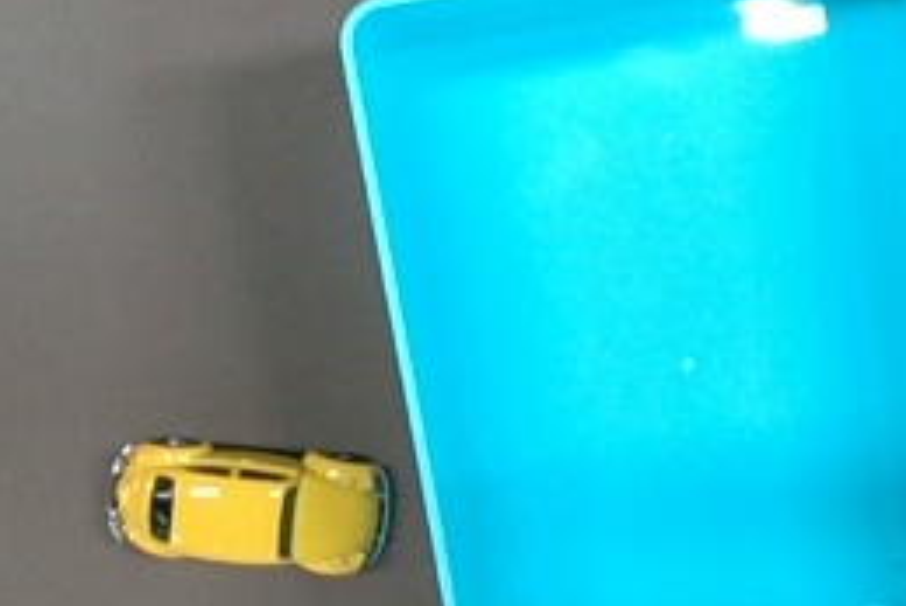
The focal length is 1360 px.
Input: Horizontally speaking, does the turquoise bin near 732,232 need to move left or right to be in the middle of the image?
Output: left
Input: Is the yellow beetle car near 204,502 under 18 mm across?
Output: no
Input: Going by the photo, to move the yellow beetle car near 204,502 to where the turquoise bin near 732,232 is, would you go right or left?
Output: right
